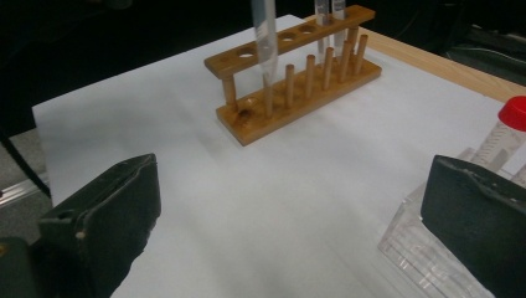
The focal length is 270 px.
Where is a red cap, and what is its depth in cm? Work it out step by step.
Location: (511, 114)
Endpoints: (512, 98), (512, 127)
Apparent size = 127 − 98 = 29 px
Actual size ≈ 1.6 cm
Depth = focal length × actual size / apparent size = 270 × 1.6 / 29 = 14.9 cm
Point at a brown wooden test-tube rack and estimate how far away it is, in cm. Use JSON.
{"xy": [252, 117], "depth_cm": 32.8}
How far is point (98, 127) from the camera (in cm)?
35.6
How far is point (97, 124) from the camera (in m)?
0.360
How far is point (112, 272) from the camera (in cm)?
6.5
